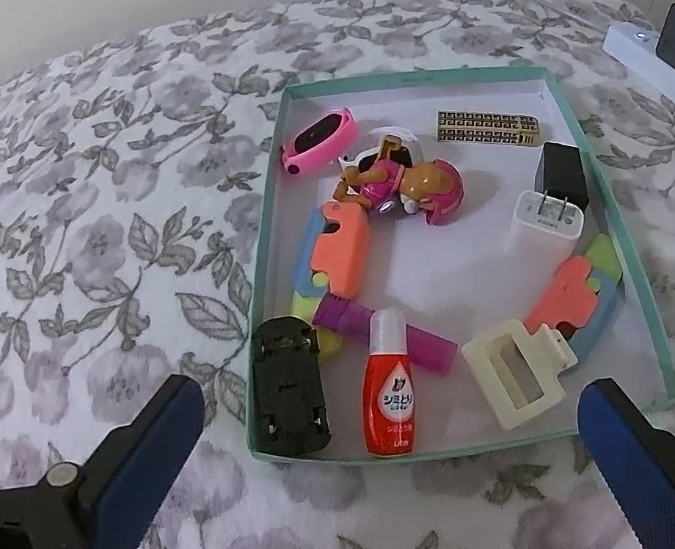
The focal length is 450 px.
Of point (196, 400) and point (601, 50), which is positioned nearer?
point (196, 400)

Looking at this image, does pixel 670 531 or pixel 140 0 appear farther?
pixel 140 0

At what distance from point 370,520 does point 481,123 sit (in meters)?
0.28

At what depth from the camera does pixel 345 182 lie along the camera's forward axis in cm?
28.7

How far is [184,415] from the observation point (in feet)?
0.33

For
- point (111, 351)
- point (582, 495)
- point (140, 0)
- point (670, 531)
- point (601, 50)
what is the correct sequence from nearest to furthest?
point (670, 531) → point (582, 495) → point (111, 351) → point (601, 50) → point (140, 0)

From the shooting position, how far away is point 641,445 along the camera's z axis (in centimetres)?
7.1

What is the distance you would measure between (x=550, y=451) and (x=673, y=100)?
1.186 feet

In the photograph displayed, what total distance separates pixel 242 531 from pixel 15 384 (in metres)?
0.22

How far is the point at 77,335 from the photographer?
0.990 ft

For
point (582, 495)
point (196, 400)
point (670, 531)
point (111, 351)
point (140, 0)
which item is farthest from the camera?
point (140, 0)

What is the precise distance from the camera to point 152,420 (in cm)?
8.9

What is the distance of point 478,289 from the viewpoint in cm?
26.7

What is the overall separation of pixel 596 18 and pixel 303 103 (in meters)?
0.38

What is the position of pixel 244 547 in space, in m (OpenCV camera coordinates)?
(-0.055, 0.150, 0.213)

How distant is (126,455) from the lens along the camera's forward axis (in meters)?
0.08

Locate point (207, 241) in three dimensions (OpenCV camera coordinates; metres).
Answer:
(-0.097, -0.024, 0.324)

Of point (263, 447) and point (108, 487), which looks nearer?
point (108, 487)

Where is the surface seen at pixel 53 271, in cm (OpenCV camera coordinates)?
(-25.0, 0.2, 33.9)

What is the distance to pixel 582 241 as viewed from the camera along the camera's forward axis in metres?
0.27

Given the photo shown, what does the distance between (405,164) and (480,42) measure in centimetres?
21.7

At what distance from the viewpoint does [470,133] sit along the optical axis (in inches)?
12.69

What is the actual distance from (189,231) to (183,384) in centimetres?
25.0
